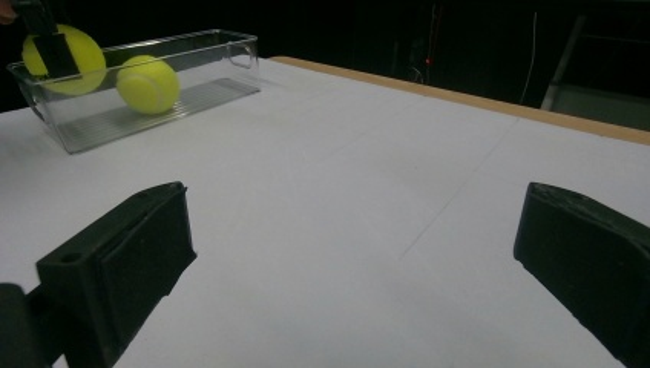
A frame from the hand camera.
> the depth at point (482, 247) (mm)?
around 217 mm
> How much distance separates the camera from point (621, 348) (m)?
around 0.064 m
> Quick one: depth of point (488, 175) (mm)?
around 289 mm
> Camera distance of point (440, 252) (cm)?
around 21.4 cm
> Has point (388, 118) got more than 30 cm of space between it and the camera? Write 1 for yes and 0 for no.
1
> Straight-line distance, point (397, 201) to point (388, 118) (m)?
around 0.161 m
